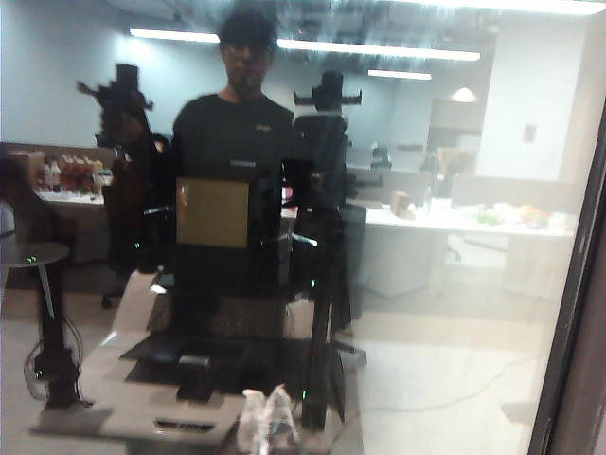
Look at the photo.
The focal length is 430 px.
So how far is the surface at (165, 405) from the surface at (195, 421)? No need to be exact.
Approx. 10 centimetres
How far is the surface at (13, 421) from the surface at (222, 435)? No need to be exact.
Approx. 49 centimetres
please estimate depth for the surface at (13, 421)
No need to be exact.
Approx. 100 centimetres
